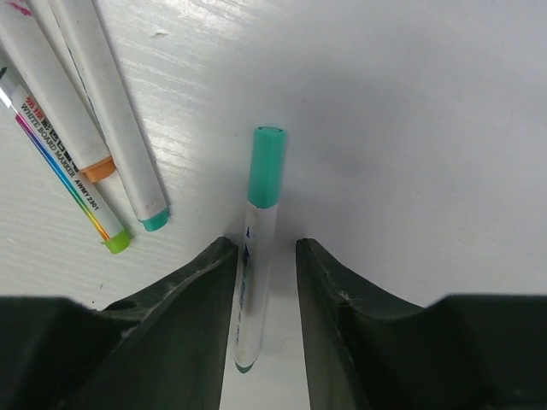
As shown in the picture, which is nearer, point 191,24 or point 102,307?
point 191,24

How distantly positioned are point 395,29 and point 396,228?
3.22 inches

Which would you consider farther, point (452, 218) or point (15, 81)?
point (452, 218)

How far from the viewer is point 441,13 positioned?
119mm

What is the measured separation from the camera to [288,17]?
0.117 metres

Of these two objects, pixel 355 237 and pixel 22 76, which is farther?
pixel 355 237

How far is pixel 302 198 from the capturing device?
0.472 feet

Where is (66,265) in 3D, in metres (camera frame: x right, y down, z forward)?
(-0.093, 0.028, 0.150)

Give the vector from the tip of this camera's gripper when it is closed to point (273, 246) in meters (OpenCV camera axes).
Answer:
(0.004, 0.001, 0.002)

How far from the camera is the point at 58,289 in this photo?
0.509 feet

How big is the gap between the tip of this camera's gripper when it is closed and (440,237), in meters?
0.082

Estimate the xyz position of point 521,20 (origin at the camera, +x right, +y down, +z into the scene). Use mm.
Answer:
(91, -66, 121)

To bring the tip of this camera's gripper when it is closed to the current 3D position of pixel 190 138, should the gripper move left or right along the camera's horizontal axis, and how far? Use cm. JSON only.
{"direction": "left", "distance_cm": 2.9}

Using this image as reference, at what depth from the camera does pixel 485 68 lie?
127 millimetres

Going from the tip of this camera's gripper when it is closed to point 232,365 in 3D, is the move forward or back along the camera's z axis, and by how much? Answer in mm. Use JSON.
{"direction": "forward", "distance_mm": 30}

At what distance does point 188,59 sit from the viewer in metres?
0.120

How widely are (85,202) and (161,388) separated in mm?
94

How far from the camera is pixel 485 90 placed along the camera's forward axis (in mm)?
130

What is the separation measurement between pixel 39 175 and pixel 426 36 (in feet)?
0.519

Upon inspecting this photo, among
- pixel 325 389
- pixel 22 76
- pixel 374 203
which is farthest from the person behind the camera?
pixel 374 203

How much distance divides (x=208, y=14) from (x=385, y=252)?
0.123 meters

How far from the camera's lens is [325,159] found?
0.138 metres

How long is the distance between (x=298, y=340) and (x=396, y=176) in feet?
0.321

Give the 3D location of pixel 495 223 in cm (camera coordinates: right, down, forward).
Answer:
(10.4, 1.0, 15.4)

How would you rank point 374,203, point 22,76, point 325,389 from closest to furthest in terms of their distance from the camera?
1. point 325,389
2. point 22,76
3. point 374,203

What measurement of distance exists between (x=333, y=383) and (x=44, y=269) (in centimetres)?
14.1

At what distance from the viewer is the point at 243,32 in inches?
4.63
